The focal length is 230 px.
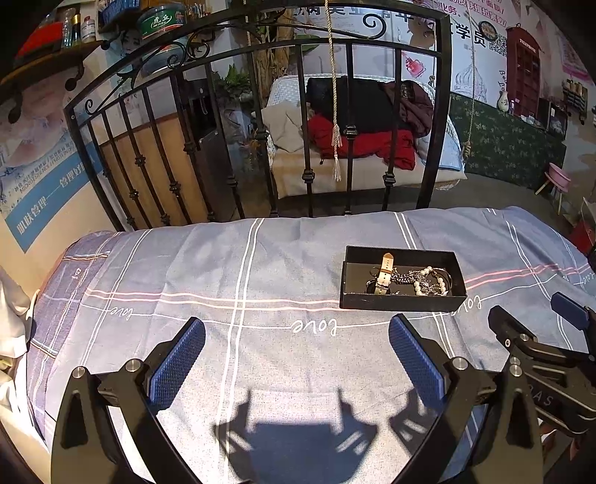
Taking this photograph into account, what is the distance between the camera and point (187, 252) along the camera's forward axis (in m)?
0.425

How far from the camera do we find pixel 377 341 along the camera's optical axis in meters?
0.286

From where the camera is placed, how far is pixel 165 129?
53.2cm

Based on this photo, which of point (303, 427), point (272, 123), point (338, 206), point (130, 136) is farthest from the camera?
point (338, 206)

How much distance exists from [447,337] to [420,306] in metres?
0.067

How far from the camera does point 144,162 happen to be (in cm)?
60.4

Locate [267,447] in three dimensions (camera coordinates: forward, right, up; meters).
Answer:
(0.190, -0.034, -0.225)

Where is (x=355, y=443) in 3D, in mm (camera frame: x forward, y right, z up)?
(186, 67, -220)

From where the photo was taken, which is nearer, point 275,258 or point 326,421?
point 326,421

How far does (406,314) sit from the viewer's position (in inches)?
12.10

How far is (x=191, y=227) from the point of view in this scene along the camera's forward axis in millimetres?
506

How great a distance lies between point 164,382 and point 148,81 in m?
0.702

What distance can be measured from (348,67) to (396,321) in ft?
1.731

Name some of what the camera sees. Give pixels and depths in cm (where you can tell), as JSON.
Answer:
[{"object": "white bead bracelet", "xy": [428, 281]}, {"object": "pale strap", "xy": [384, 274], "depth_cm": 29.6}, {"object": "white cloth", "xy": [9, 320]}, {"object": "sheet", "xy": [224, 283], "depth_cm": 36.9}, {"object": "shallow black box", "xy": [402, 301], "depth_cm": 29.5}, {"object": "black iron headboard", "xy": [261, 123], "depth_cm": 50.5}]

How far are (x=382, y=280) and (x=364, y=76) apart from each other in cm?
144.2

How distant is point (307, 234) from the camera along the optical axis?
0.435m

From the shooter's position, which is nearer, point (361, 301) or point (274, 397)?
point (274, 397)

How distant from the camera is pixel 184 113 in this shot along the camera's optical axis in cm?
49.8
